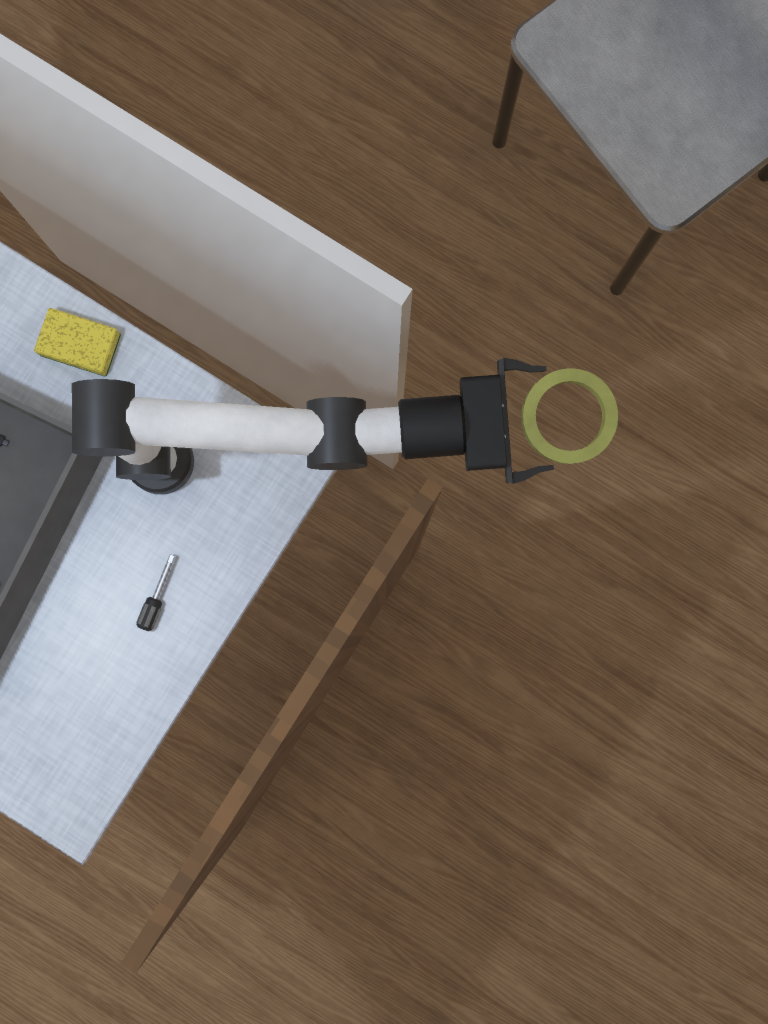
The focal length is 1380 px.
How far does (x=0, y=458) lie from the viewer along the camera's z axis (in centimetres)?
180.2

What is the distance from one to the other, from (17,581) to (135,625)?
0.562 feet

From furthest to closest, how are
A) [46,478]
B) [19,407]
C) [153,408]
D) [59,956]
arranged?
[59,956]
[46,478]
[19,407]
[153,408]

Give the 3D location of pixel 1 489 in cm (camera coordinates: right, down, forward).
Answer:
(-49.9, -2.9, 179.8)

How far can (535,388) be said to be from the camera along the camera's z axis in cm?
150.0

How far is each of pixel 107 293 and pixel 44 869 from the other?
3.708 ft

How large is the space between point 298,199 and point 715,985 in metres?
1.731

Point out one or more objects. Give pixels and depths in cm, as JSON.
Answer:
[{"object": "sponge", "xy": [77, 342], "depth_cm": 178.7}, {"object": "screwdriver", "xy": [154, 602], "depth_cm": 176.6}]

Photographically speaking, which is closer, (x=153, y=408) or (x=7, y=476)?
(x=153, y=408)

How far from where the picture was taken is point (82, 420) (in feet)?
4.643

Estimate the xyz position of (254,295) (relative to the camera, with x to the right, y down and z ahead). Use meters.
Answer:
(-0.170, -0.285, 1.813)

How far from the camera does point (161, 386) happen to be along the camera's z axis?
1.813m

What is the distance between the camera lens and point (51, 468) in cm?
180.0

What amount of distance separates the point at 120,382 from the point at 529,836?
1542 mm

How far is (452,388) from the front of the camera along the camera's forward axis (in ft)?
8.947

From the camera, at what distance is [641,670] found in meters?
2.677

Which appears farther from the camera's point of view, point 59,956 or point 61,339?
point 59,956

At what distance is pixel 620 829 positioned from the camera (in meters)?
2.649
